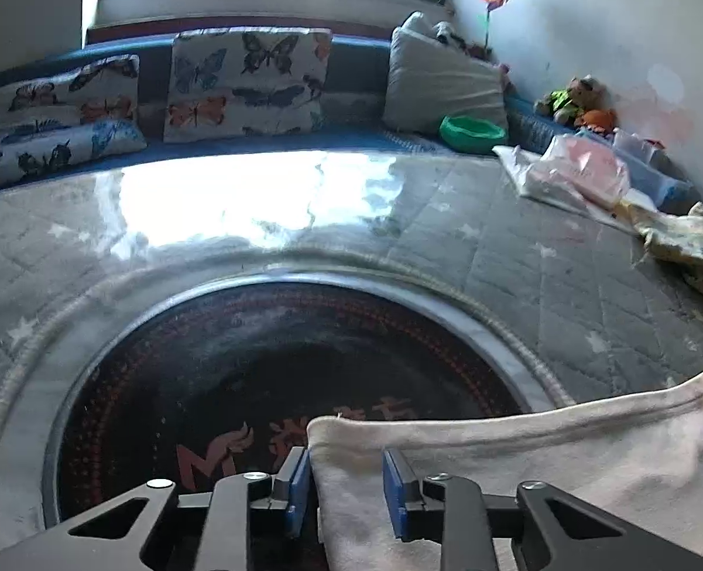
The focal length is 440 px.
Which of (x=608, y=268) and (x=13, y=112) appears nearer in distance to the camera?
(x=608, y=268)

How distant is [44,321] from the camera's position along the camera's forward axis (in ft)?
0.695

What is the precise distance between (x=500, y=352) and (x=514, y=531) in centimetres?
17.3

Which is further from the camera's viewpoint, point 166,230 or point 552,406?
point 166,230

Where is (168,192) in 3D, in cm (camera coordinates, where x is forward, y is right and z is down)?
(35.5, -15.8, -8.6)

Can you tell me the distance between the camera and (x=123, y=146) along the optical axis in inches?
50.46

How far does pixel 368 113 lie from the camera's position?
1.797 metres

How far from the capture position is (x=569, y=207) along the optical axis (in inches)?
18.69

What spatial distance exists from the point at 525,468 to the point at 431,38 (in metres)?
2.033

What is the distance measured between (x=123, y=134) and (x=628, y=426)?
61.57 inches

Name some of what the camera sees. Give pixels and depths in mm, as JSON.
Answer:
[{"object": "dark round heater plate", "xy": [286, 398], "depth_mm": 200}, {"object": "pale pink-white garment", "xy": [549, 468], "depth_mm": 170}]

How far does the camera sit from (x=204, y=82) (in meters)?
1.437

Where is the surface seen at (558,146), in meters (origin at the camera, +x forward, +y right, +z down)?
(0.548, 0.288, -0.206)

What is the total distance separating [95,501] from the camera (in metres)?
0.139

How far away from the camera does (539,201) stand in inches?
18.42

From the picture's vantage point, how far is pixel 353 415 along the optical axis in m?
0.198

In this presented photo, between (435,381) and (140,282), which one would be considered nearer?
(435,381)

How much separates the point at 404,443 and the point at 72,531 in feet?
0.448
